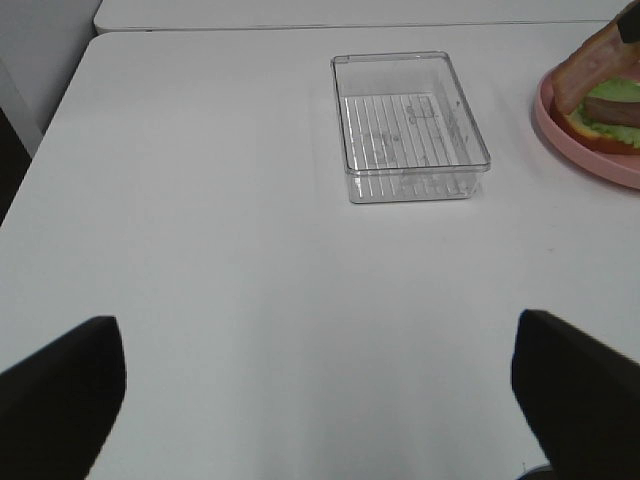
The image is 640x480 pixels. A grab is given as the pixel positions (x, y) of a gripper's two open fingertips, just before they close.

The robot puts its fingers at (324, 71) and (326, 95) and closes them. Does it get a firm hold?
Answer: No

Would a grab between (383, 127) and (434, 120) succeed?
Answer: No

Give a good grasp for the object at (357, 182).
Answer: [[432, 118], [476, 115]]

